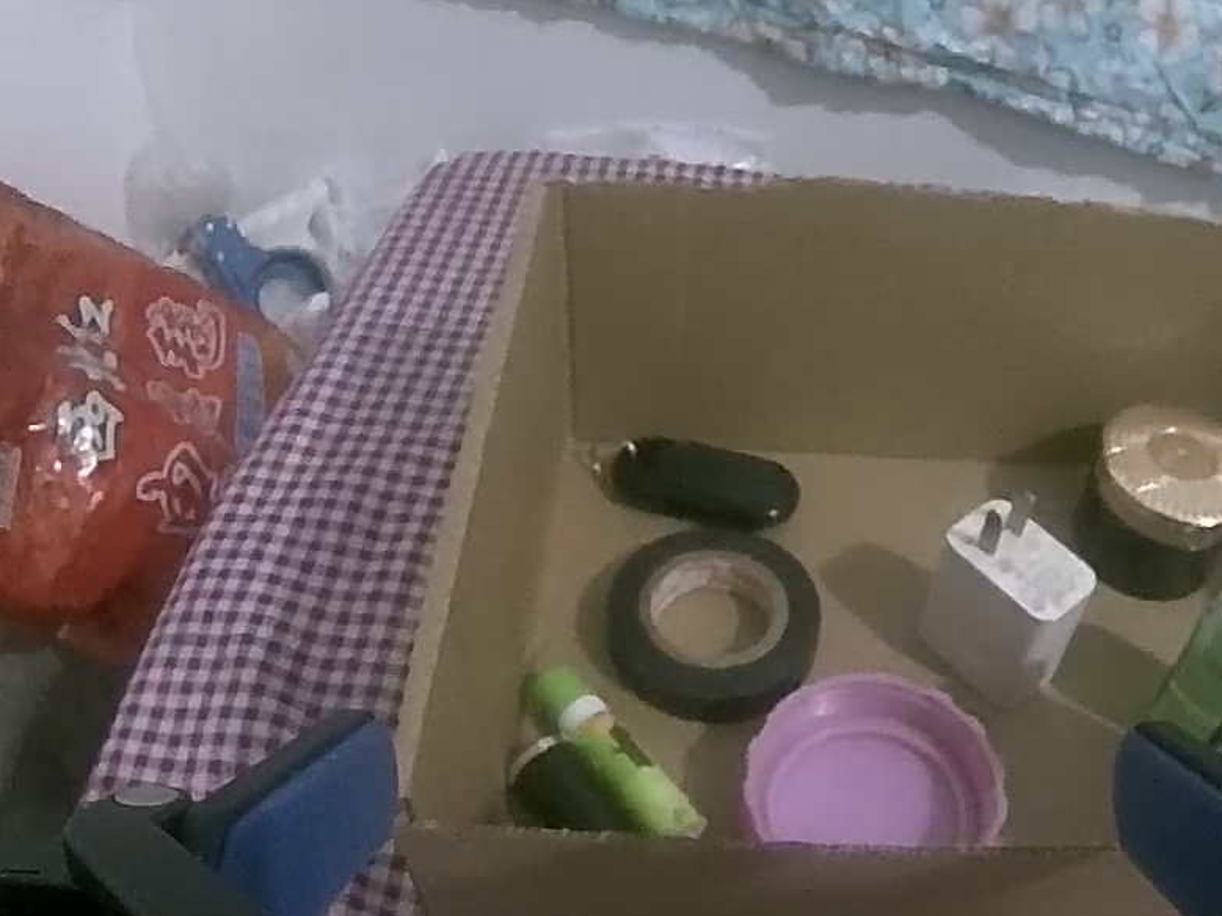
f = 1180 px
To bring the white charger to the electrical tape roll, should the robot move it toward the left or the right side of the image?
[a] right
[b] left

b

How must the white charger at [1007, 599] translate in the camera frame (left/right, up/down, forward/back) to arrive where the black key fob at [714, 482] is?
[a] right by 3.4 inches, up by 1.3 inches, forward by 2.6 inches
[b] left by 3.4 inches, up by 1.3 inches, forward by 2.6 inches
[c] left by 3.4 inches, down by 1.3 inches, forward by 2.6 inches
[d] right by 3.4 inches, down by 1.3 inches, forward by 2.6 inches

b

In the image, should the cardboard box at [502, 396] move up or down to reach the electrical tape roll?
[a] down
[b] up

a

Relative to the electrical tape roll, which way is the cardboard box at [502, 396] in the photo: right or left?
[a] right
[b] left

b

